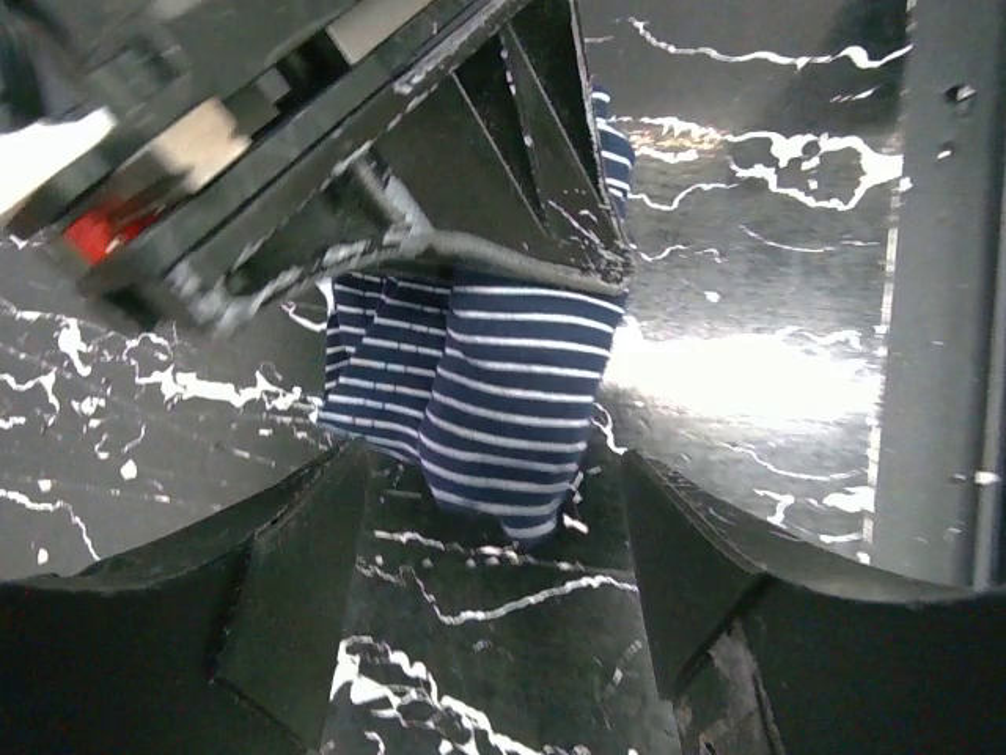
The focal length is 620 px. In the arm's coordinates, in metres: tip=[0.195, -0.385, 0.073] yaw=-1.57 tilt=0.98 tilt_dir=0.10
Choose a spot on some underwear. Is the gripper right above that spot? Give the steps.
Underwear: at (473, 370)
Where the gripper would land: (506, 461)
Gap right in the image ≈ -0.008 m
Gap up in the image ≈ 0.023 m
Image right, in the arm's axes = (cos(yaw), sin(yaw)) = (cos(-1.57), sin(-1.57)) = (0.001, -1.000)
Image up, in the arm's axes = (-sin(yaw), cos(yaw)) = (1.000, 0.001)
Move = gap right * image right + gap up * image up = -0.008 * (0.001, -1.000) + 0.023 * (1.000, 0.001) = (0.023, 0.008) m
Goal = tip + move = (0.195, -0.385) + (0.023, 0.008) = (0.218, -0.377) m
Length of the move = sqrt(0.023^2 + 0.008^2) = 0.024 m
Lined up (within 0.02 m)? 0.024 >= 0.02, so no
